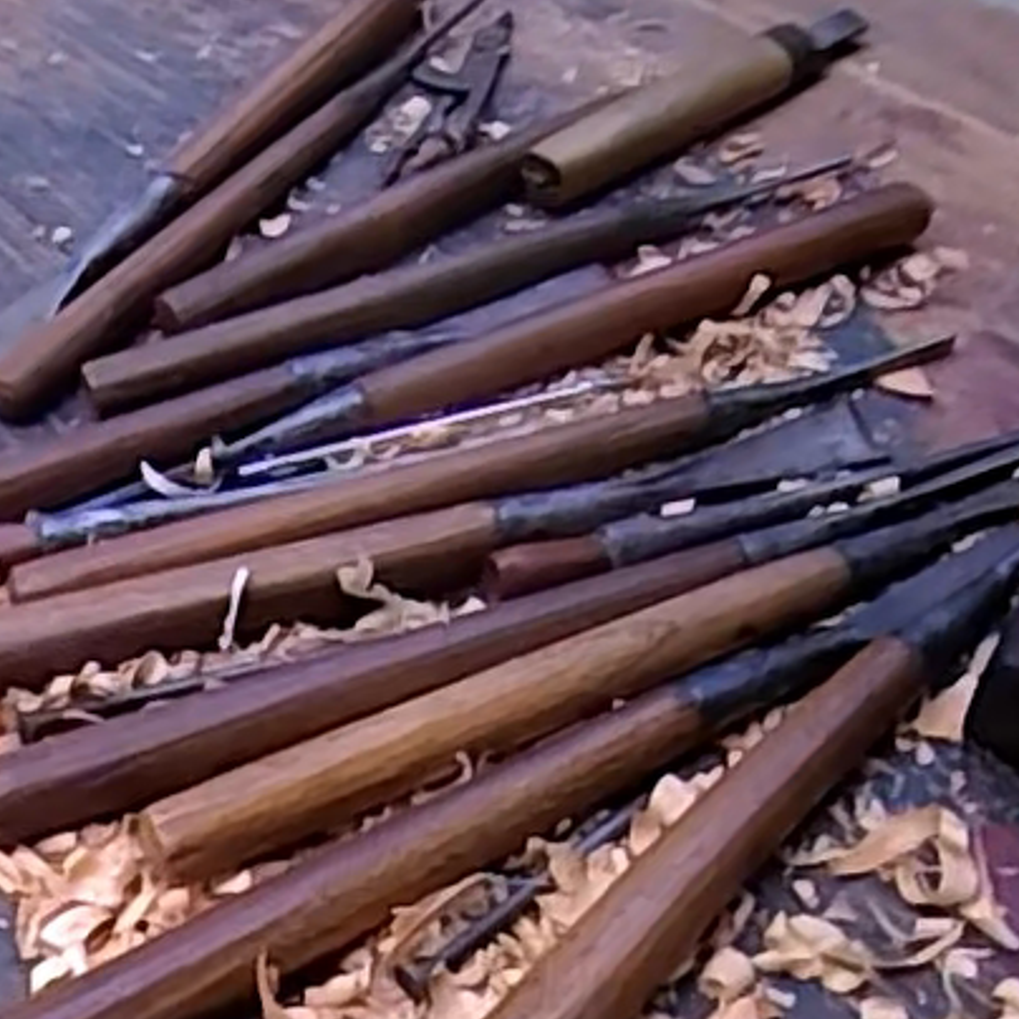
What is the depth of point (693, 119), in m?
0.471
